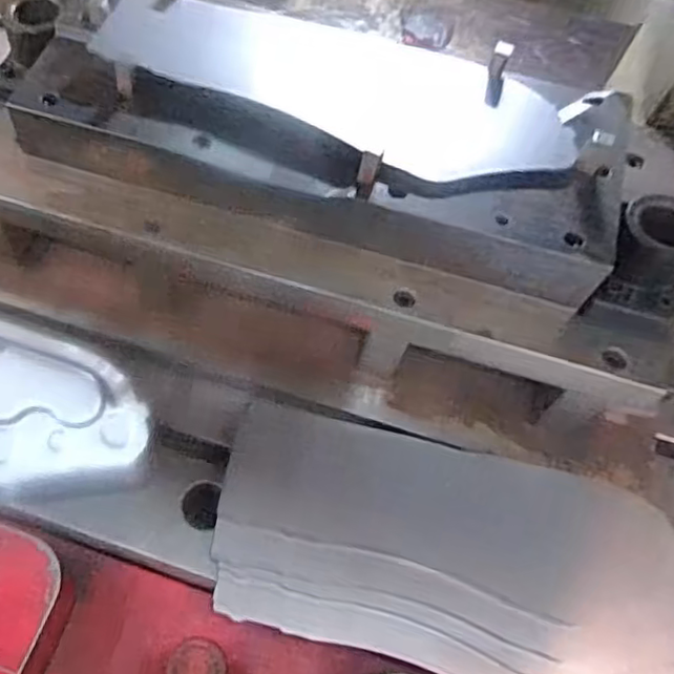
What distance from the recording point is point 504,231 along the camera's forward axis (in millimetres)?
597

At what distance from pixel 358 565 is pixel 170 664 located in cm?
21.5

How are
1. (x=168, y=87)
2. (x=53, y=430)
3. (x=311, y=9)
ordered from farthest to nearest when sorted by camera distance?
(x=311, y=9) > (x=168, y=87) > (x=53, y=430)

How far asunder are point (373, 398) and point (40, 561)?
0.38 meters

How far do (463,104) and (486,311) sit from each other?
201 mm

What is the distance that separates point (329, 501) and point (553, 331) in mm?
273

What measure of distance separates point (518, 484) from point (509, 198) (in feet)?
0.96

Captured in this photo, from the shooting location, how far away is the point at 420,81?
687mm

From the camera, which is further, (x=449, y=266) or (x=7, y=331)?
(x=449, y=266)

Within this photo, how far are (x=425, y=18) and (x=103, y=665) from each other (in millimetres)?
1529

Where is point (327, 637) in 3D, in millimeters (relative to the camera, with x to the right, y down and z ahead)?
(-11, 297, 608)

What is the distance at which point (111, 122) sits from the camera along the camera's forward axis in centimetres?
60.9

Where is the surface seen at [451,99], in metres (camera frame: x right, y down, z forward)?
(0.102, -0.222, 0.676)

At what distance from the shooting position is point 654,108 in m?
1.08

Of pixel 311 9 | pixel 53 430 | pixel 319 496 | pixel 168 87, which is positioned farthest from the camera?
pixel 311 9

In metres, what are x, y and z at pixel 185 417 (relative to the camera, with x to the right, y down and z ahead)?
(-0.176, 0.094, 0.716)

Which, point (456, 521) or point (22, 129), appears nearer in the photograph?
point (22, 129)

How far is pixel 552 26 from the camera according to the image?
5.762ft

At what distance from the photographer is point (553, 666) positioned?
0.61m

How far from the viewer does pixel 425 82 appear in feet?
2.25

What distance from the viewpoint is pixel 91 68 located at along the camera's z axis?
1.968ft

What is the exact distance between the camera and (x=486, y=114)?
0.66 m

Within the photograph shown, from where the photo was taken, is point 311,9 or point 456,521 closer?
point 456,521
